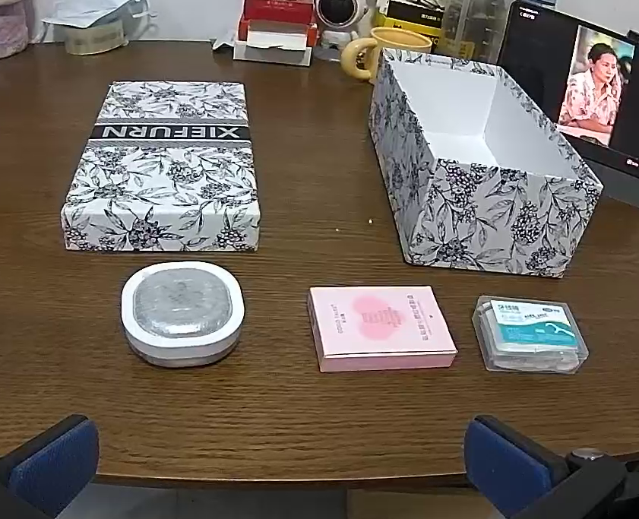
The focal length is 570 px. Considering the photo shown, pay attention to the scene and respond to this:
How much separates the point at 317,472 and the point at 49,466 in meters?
0.231

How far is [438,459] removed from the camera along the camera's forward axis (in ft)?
1.076

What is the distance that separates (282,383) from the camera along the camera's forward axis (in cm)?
35.7

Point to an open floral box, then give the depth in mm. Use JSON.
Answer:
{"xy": [484, 206], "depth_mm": 436}

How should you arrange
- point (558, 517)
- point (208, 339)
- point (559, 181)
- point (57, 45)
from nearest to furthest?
1. point (558, 517)
2. point (208, 339)
3. point (559, 181)
4. point (57, 45)

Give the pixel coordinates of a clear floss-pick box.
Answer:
(531,333)

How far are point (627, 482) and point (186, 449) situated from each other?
27.2 cm

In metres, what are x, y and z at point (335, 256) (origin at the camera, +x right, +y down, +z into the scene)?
(0.013, -0.003, 0.469)

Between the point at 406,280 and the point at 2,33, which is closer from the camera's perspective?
the point at 406,280

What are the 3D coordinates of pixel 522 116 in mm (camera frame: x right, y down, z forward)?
(224, -157, 584)

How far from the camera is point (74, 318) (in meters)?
0.374

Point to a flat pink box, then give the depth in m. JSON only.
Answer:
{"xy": [381, 327], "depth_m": 0.386}

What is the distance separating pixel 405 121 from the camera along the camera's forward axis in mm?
497

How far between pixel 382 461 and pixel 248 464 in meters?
0.079

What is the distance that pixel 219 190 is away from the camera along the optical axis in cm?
45.5

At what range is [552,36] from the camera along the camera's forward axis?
0.697 metres

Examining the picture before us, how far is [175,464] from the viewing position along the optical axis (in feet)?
0.982

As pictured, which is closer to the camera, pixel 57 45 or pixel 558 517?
pixel 558 517

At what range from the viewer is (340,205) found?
20.98 inches

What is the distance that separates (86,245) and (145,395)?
0.155m
